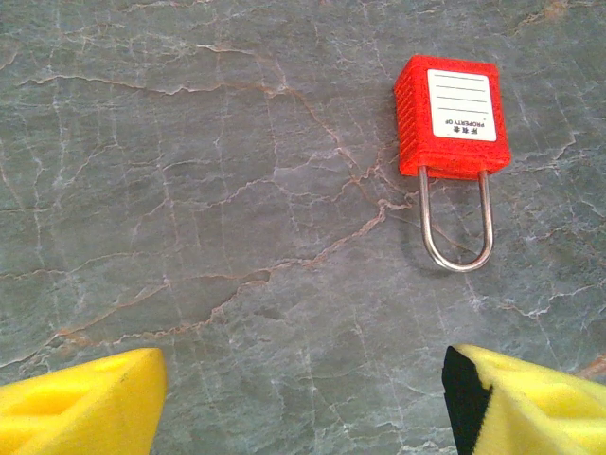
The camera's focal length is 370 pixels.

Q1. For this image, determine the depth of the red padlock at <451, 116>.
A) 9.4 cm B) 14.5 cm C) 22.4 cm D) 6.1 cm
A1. B) 14.5 cm

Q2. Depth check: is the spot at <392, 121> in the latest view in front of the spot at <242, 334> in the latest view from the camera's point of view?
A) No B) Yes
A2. A) No

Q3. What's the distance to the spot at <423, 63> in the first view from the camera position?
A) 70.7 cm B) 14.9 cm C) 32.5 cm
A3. B) 14.9 cm

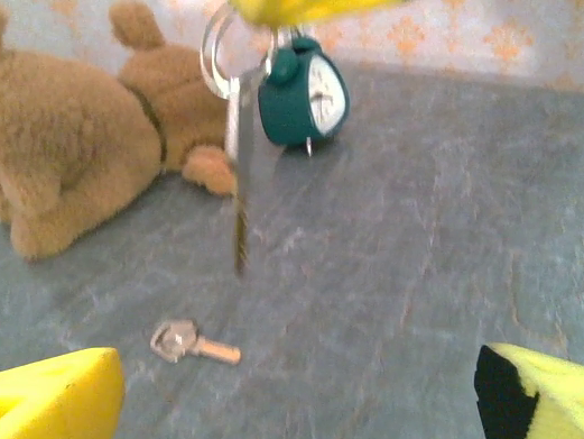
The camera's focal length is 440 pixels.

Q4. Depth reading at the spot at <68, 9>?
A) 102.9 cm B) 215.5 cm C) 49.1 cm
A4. C) 49.1 cm

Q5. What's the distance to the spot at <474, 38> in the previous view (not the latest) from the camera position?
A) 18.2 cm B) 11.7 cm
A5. A) 18.2 cm

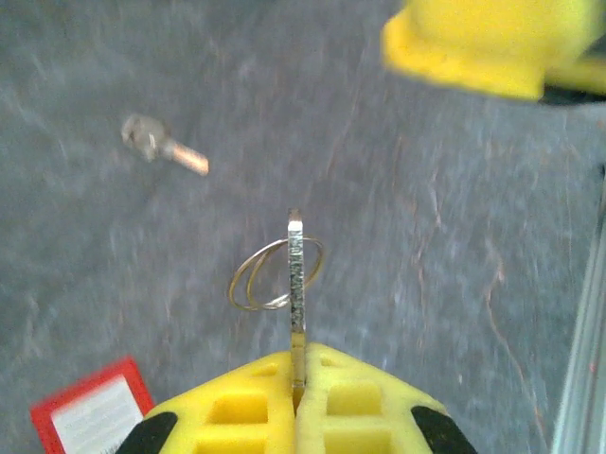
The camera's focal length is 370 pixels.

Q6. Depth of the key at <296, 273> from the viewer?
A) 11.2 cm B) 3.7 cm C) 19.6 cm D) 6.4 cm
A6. D) 6.4 cm

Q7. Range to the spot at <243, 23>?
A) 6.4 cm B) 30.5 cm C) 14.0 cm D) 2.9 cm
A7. B) 30.5 cm

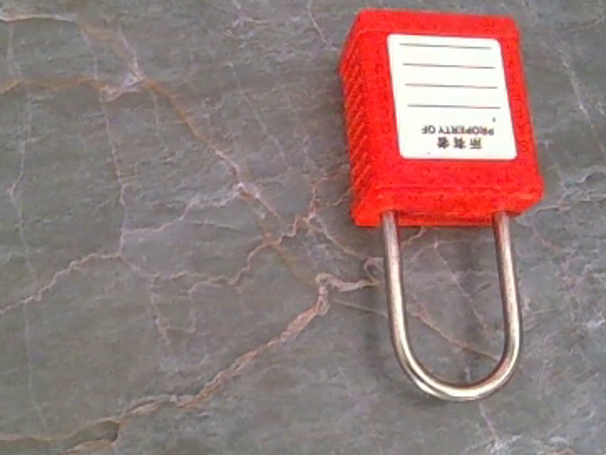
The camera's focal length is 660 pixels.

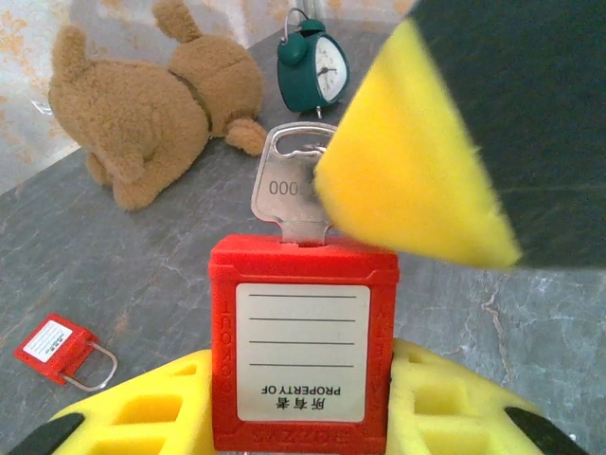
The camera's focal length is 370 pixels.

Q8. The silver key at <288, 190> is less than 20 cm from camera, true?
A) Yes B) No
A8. A) Yes

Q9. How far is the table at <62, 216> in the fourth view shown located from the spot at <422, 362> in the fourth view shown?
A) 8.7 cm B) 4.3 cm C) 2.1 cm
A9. A) 8.7 cm

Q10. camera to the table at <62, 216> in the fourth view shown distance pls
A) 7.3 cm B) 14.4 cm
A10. B) 14.4 cm

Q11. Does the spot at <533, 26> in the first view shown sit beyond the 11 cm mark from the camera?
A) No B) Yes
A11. B) Yes

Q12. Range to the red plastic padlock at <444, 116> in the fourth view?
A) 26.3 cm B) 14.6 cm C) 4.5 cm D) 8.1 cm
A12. B) 14.6 cm

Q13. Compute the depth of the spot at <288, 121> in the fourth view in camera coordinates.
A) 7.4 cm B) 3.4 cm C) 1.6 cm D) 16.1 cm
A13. D) 16.1 cm

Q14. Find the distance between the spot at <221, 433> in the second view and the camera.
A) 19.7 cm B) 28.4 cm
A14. A) 19.7 cm

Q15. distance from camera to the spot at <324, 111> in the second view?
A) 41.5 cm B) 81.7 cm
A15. A) 41.5 cm

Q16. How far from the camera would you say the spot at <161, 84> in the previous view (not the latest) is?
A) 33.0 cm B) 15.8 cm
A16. B) 15.8 cm

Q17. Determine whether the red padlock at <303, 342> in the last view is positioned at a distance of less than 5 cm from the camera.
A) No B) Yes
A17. A) No

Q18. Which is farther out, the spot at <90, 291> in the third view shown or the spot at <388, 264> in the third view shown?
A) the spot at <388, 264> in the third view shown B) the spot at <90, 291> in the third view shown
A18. A) the spot at <388, 264> in the third view shown

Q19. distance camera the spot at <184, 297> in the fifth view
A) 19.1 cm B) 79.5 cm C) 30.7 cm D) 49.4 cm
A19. C) 30.7 cm

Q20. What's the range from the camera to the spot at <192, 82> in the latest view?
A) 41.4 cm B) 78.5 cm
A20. A) 41.4 cm

